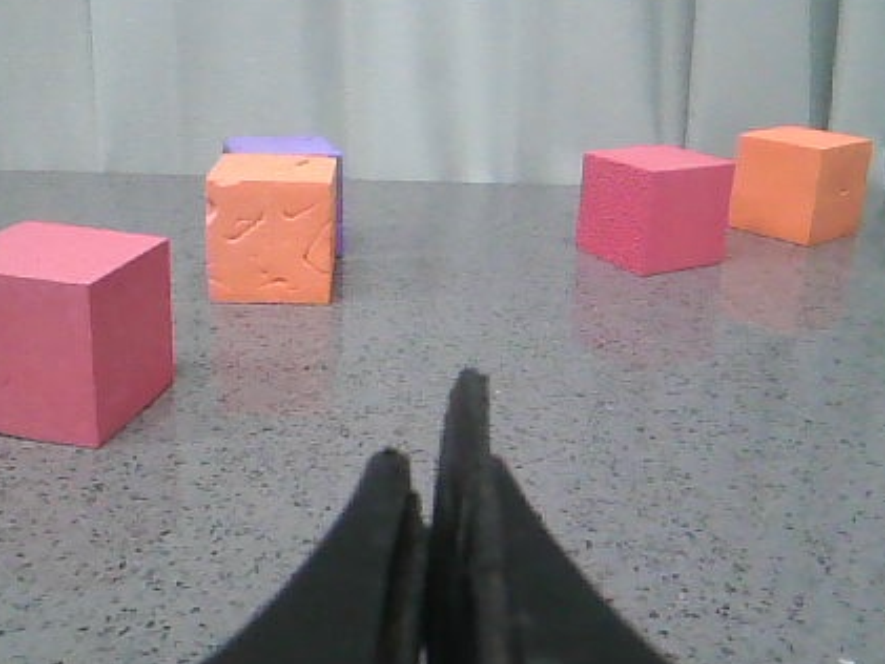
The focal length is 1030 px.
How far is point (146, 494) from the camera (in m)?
0.336
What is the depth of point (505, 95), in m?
0.779
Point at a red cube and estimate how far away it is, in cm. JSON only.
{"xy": [51, 312], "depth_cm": 34.9}
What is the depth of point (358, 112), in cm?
78.3
